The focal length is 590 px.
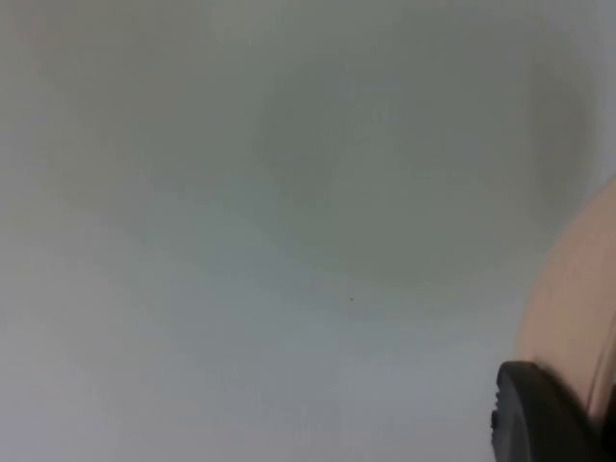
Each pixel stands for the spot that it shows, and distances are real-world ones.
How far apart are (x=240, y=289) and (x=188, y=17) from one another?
11.4 centimetres

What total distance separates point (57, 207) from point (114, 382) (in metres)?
0.080

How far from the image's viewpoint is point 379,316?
0.269m

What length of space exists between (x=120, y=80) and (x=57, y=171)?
0.149 feet

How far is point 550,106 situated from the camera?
260 mm

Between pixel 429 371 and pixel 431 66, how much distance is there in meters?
0.137

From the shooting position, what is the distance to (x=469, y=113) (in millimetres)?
258

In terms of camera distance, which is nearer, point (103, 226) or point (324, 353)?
point (103, 226)

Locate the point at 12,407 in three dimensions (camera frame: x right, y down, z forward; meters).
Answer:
(-0.130, 0.072, 0.257)

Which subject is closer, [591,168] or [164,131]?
[164,131]

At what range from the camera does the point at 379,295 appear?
0.878ft

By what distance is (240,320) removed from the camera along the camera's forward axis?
262 mm

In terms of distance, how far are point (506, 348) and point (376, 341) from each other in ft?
0.204

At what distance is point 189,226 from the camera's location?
0.253m

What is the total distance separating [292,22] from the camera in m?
0.243

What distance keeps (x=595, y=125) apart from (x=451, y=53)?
0.073 metres

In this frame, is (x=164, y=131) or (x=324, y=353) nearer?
(x=164, y=131)

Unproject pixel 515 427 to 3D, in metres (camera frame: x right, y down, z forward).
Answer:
(0.035, 0.032, 0.103)

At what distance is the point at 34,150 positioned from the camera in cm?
24.0

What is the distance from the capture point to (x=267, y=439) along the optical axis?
0.273 meters

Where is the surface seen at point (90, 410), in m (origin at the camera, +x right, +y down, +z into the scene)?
(-0.097, 0.074, 0.262)
